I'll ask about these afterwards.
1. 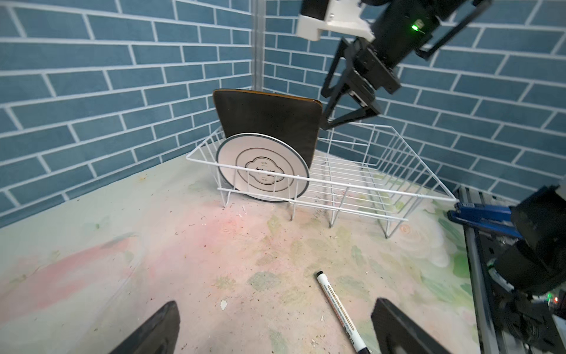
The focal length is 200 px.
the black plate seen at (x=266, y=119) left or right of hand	Left.
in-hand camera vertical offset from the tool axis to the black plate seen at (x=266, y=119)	Up by 0.036 metres.
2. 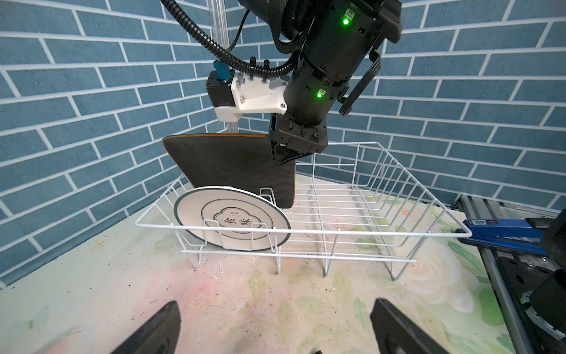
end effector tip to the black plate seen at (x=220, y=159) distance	0.251 metres.
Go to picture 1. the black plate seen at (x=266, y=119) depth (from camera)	0.370 metres.
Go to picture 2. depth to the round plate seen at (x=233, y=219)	0.314 metres.
